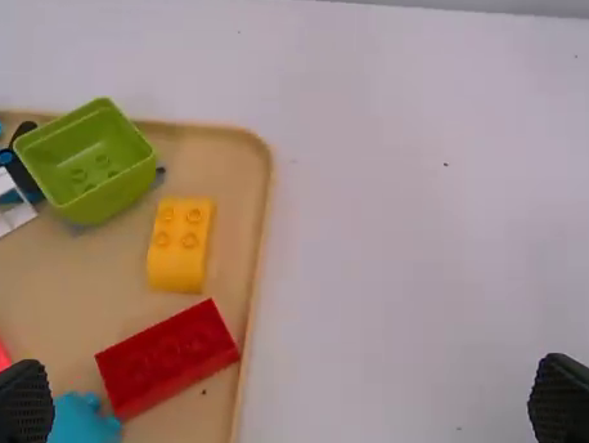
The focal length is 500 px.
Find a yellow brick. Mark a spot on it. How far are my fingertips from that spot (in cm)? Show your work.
Where the fingertips would meet: at (292, 385), depth ≈ 9.5 cm
Yellow brick: at (181, 242), depth ≈ 28.8 cm
Forward = object depth - fingertip depth = 28.8 - 9.5 = 19.3 cm
Right of the fingertips ≈ -6.2 cm
Down from the fingertips ≈ -1.2 cm
Total distance = √(forward² + right² + down²) = √(19.3² + (-6.2)² + (-1.2)²) = 20.3 cm
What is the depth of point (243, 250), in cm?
31.0
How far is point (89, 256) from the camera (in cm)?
30.7
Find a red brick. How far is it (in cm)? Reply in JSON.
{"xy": [169, 358], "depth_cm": 25.0}
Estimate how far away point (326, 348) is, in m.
0.28
